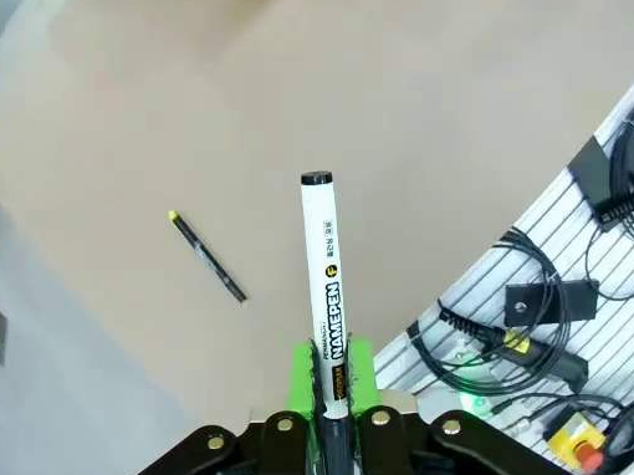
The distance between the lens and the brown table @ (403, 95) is 0.443 m.
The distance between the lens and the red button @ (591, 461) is 0.528 m.
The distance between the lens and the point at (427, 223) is 0.464 m.
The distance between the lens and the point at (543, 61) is 0.413 m.
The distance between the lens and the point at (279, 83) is 0.459 m.
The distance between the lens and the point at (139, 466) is 1.667 m.
